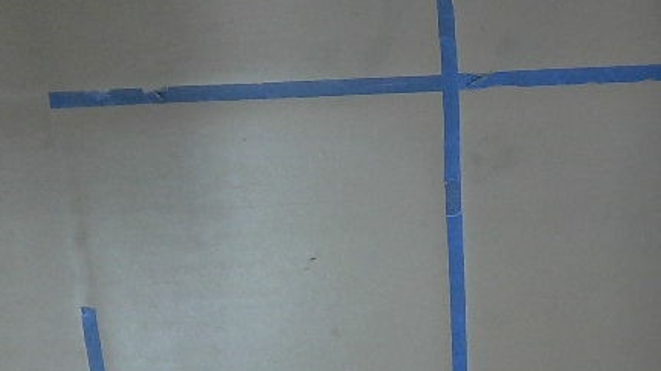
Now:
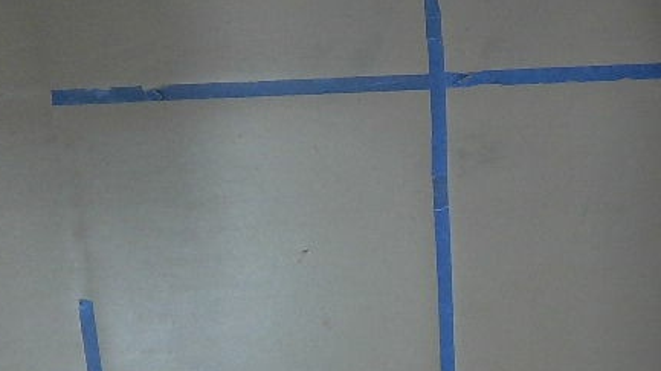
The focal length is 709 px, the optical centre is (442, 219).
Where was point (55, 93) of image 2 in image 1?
[53, 96]
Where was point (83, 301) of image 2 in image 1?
[85, 308]
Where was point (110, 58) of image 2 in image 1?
[109, 59]
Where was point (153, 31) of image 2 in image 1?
[153, 30]
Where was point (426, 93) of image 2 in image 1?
[439, 95]
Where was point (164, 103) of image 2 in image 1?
[165, 105]
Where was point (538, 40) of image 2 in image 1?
[556, 39]
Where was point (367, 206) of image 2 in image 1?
[377, 213]
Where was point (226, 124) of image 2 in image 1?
[230, 127]
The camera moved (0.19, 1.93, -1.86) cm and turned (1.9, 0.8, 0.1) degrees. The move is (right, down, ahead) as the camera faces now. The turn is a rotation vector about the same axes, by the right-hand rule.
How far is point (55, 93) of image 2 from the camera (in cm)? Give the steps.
Match in image 1: (53, 96)
Lens distortion: small
With the camera's turn undone = (53, 96) rotated by (-1.9, -0.8, -0.1) degrees = (42, 120)
Parallax in y = 120 - 93 = 27 px
Pixels from centre = 120 - 219 = -99 px
Depth = (focal length × move down - pixels from centre × move ahead) / parallax = (709 × 1.93 - (-99) × (-1.86)) / 27 = (1368.37 - 184.14) / 27 = 1184.23 / 27 = 43.9 cm
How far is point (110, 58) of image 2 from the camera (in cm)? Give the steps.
Match in image 1: (109, 59)
Lens distortion: small
With the camera's turn undone = (109, 59) rotated by (-1.9, -0.8, -0.1) degrees = (99, 83)
Parallax in y = 83 - 58 = 25 px
Pixels from centre = 83 - 219 = -136 px
Depth = (focal length × move down - pixels from centre × move ahead) / parallax = (709 × 1.93 - (-136) × (-1.86)) / 25 = (1368.37 - 252.96) / 25 = 1115.41 / 25 = 44.6 cm
